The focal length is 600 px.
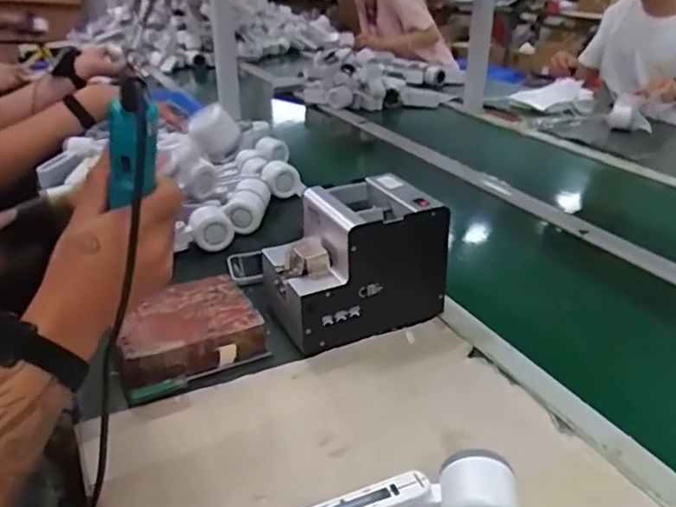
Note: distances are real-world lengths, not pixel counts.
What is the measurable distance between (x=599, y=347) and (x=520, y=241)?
1.227 ft

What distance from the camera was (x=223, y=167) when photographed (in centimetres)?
107.6

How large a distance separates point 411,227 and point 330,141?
1177 mm

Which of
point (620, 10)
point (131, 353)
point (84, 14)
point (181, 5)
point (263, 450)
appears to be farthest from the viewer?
point (84, 14)

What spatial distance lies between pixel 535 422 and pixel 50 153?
986 millimetres

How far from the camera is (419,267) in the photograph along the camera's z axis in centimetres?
66.0

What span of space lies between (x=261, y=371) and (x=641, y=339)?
4.234 feet

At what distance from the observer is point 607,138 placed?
1425mm

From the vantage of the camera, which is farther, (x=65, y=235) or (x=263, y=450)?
(x=263, y=450)

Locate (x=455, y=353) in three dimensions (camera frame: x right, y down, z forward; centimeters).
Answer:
(12.7, 10.9, 64.7)

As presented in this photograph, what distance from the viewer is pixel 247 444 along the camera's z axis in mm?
538

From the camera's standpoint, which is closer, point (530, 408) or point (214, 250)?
point (530, 408)

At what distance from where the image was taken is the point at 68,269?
1.481 feet

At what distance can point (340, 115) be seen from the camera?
1.56 metres

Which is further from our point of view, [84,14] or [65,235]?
[84,14]

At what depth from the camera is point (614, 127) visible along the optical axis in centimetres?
140.1

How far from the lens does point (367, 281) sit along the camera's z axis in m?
0.64

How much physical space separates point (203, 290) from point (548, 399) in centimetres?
39.3

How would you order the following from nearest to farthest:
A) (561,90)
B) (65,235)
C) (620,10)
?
(65,235)
(561,90)
(620,10)

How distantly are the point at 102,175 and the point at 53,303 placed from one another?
0.10 meters

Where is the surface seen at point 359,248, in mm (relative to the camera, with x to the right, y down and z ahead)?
(22, -5, 619)

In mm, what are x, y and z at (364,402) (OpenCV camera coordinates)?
(26, 145, 587)

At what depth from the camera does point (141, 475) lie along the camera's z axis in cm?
50.9
